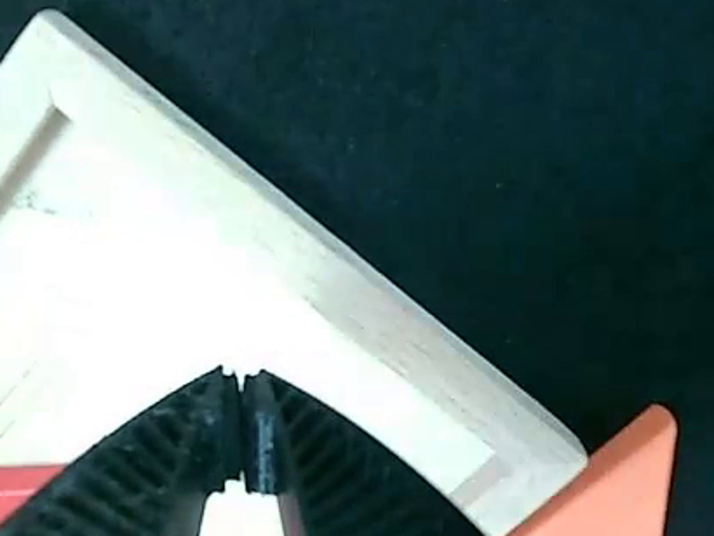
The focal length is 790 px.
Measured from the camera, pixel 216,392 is 12 centimeters away.
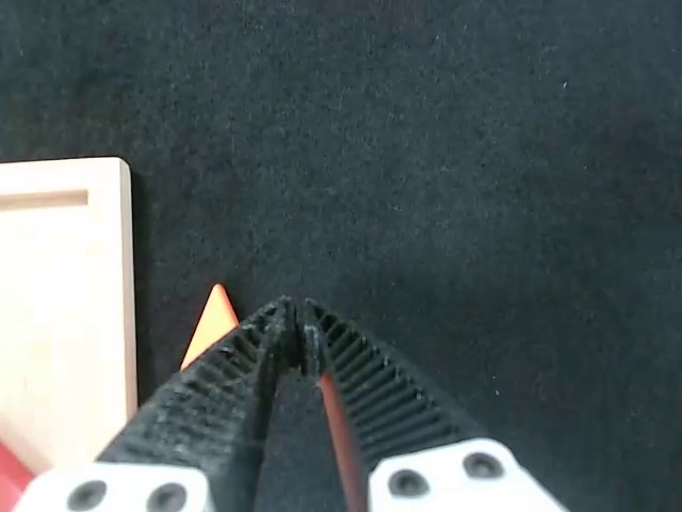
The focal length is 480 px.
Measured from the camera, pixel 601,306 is 16 centimeters away.
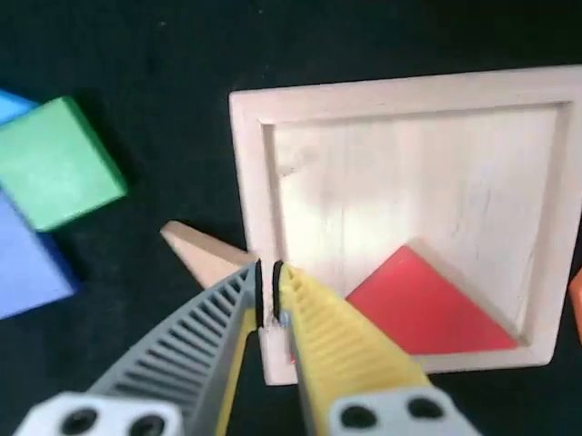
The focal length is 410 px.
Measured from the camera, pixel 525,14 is 13 centimeters away.
